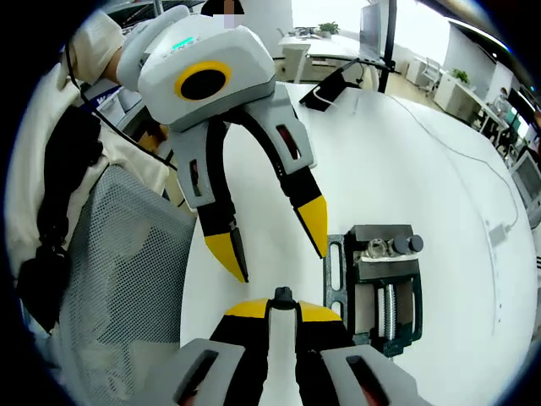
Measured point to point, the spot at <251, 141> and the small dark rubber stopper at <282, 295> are 0.30 m apart.
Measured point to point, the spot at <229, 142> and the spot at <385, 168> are 0.30 m apart.
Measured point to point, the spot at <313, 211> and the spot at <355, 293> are 0.11 m apart.
